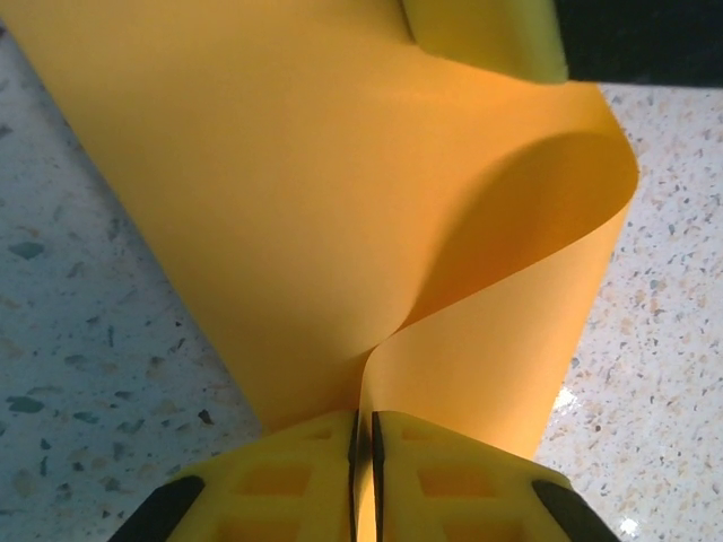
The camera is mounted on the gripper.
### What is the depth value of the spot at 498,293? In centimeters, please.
The depth is 10.0 centimeters.

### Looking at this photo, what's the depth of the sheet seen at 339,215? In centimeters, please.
I'd say 8.3 centimeters.

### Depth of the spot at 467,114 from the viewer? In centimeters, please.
Maybe 9.0 centimeters.

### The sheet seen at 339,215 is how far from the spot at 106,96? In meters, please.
0.042 meters

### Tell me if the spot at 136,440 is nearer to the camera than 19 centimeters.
Yes

